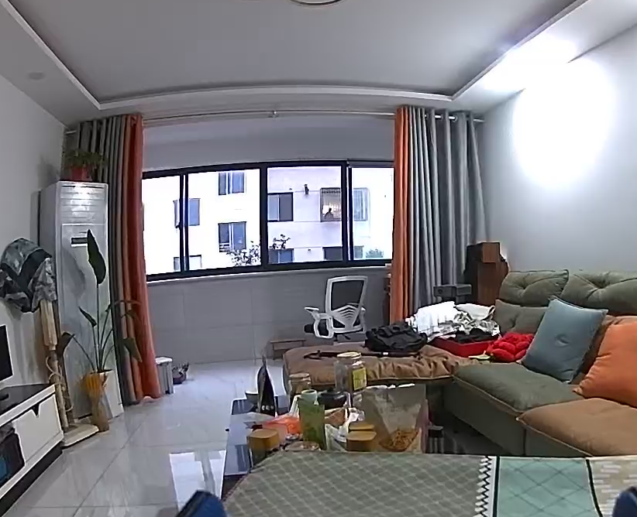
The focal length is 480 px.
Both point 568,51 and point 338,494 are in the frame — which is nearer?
point 338,494

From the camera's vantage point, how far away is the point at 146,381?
347.6 centimetres

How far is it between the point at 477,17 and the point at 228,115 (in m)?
2.093

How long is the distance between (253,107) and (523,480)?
146.26 inches

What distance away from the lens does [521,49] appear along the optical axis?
263.0 cm

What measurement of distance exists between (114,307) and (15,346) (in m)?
0.876

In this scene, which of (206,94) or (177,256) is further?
(177,256)

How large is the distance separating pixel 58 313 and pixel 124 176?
1170 mm

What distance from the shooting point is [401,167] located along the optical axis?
373.5cm

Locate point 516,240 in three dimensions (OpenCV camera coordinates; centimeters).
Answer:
(144.4, -16.9, 332.8)

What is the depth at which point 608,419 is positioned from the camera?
1297 mm

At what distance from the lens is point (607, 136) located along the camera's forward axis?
2320 millimetres

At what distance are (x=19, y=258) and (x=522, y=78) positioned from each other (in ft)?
11.697

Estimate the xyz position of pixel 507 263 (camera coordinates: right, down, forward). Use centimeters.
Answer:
(143.0, 1.0, 344.9)

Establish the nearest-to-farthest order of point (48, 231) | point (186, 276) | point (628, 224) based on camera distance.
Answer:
point (628, 224), point (48, 231), point (186, 276)

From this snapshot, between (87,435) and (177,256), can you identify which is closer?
(87,435)

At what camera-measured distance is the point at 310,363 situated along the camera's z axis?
7.989 feet

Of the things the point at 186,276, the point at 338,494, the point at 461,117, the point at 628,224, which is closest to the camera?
the point at 338,494

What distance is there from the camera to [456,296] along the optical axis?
3.504m

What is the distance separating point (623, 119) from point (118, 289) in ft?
11.493

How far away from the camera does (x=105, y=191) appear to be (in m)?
3.279

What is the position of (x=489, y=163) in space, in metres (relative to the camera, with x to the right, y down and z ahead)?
(1.381, -0.836, 3.783)

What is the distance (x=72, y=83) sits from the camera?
2.800 metres
